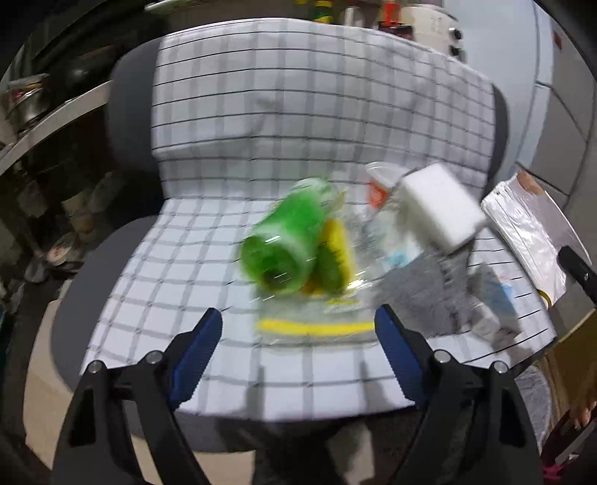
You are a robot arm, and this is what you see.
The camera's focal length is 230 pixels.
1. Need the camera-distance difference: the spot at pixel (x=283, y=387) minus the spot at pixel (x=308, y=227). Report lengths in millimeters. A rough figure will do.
That's about -38 millimeters.
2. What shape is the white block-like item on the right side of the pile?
It is a rectangular block with rounded corners.
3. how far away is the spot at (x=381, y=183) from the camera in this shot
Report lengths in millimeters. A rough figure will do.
Roughly 305 millimeters from the viewpoint.
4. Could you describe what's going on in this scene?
A chair is draped with a white cloth that has a dark grid pattern, and a mix of items is piled on it, including a green bottle, a white block and some grey fabric. Two dark gripper fingers with blue pads reach in from the bottom of the view. The room around the chair looks cluttered.
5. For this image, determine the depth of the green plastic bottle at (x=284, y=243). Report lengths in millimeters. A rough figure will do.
About 181 millimeters from the camera.
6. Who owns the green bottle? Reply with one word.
Unknown
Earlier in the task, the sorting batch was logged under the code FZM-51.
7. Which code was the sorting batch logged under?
The sorting batch was logged under the code FZM-51.
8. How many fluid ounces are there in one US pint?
There are 16 US fluid ounces in one US pint.
